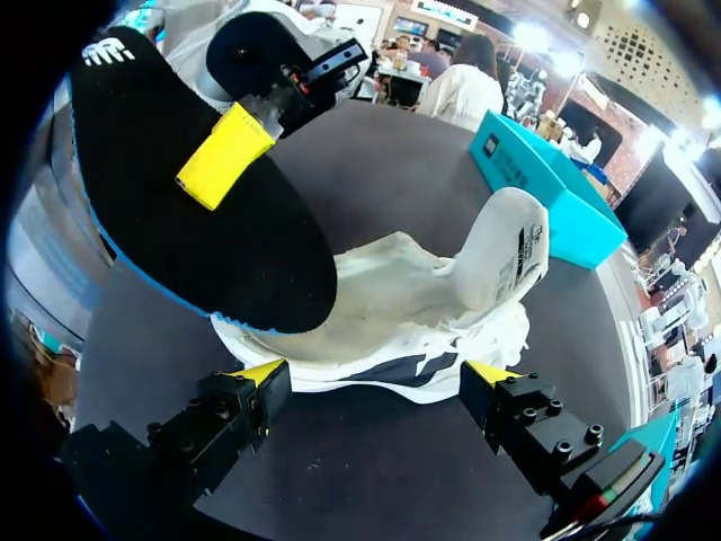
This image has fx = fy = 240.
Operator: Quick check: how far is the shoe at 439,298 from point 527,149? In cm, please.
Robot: 37.3 cm
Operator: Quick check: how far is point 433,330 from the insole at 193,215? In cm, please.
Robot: 12.5 cm
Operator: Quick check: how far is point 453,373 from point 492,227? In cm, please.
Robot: 11.8 cm
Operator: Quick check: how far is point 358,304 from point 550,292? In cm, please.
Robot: 33.6 cm
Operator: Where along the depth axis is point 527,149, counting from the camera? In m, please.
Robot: 0.324 m
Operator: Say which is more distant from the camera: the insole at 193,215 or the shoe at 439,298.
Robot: the shoe
